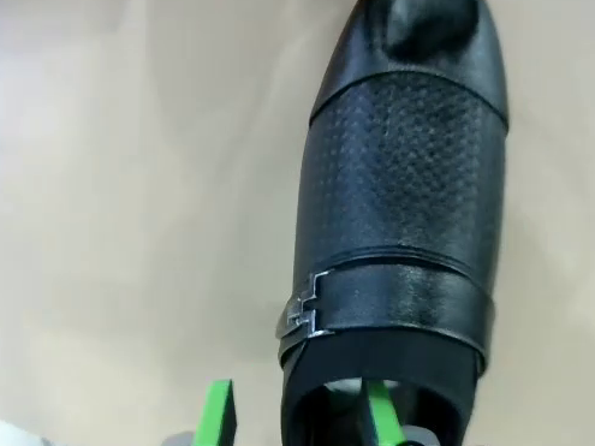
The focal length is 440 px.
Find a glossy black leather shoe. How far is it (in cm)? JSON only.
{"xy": [400, 207], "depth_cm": 14.4}
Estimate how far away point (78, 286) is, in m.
0.261
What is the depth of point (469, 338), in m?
0.135
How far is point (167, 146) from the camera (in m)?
0.224
